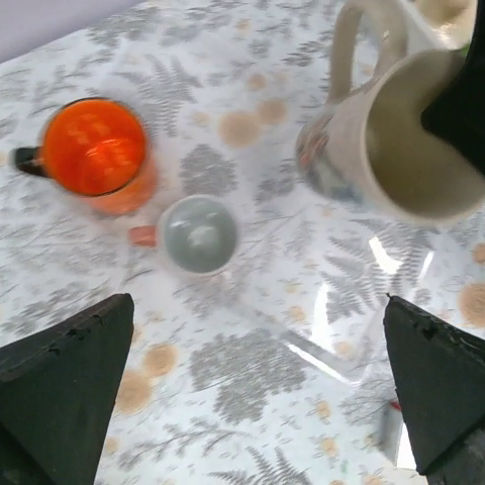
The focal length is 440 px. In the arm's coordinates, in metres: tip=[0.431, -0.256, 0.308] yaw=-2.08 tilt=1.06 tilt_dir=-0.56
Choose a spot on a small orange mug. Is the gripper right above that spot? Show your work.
Small orange mug: pixel (91, 154)
Spot straight below the gripper: (235, 319)
Error right in the image: about -0.146 m
Error up in the image: about 0.160 m
Image right, in the arm's axes = (cos(yaw), sin(yaw)) = (cos(-2.08), sin(-2.08)) = (-0.487, -0.873)
Image up, in the arm's axes = (-sin(yaw), cos(yaw)) = (0.873, -0.487)
Move = error right * image right + error up * image up = -0.146 * (-0.487, -0.873) + 0.160 * (0.873, -0.487) = (0.211, 0.050) m
Target = tip + move = (0.431, -0.256) + (0.211, 0.050) = (0.642, -0.206) m
Length of the move = sqrt(0.211^2 + 0.050^2) = 0.217 m
Lined up (within 0.02 m)? 0.217 >= 0.02, so no
